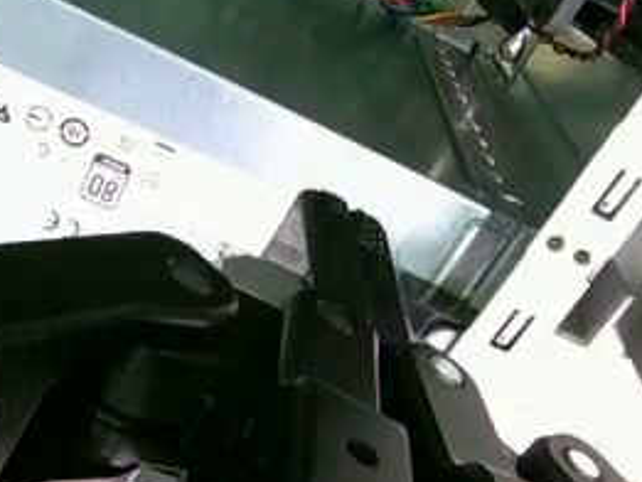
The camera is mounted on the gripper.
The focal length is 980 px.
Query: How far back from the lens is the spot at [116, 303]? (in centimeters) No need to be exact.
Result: 10 centimeters
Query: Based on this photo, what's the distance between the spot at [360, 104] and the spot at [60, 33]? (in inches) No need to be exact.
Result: 3 inches
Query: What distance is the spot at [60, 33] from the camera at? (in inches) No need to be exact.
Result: 8 inches
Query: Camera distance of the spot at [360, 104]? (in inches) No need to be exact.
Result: 9 inches
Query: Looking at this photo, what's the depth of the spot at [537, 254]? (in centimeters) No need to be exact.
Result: 21 centimeters
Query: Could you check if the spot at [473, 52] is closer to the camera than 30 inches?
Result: yes
